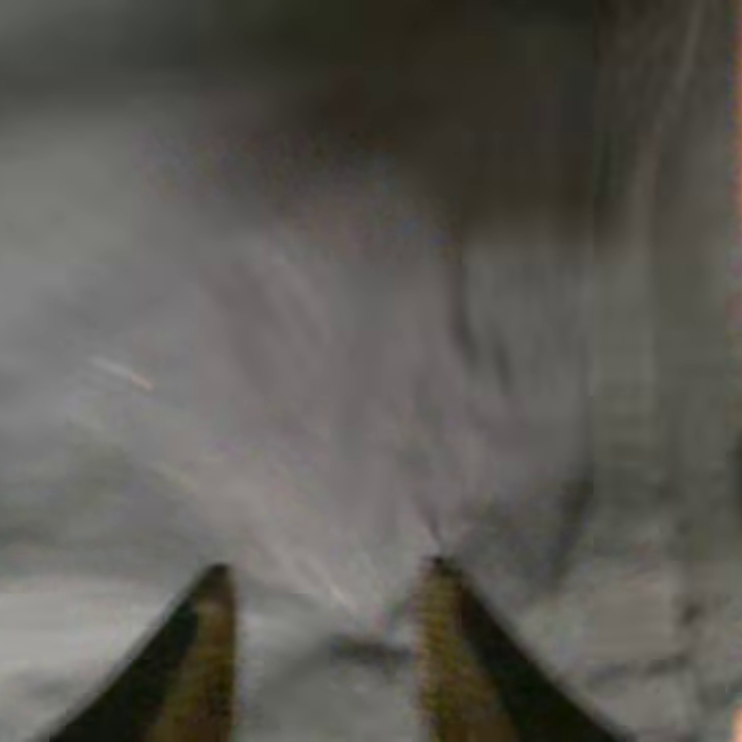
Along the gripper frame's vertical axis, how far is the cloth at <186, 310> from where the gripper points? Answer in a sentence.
You need 0.017 m up.
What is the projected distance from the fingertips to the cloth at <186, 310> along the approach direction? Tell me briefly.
0.081 m or so.
